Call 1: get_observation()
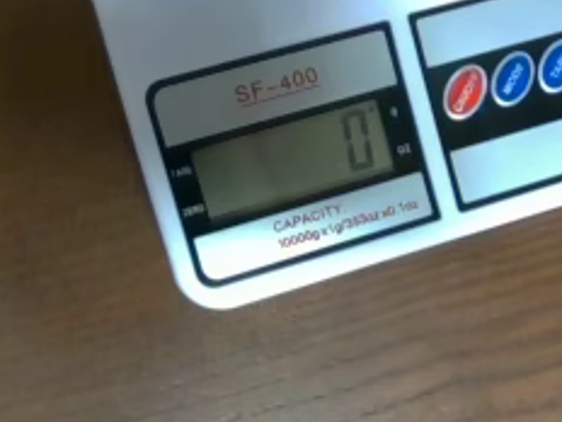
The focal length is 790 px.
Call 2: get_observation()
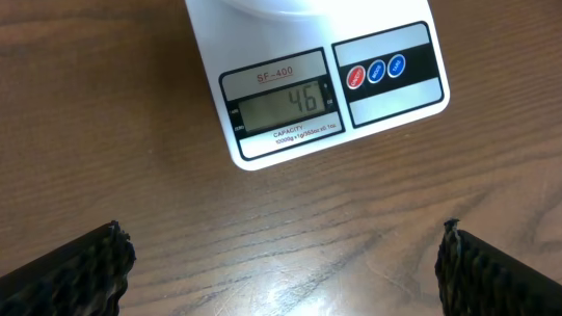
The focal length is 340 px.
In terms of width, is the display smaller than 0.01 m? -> no
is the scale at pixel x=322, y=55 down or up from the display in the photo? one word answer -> up
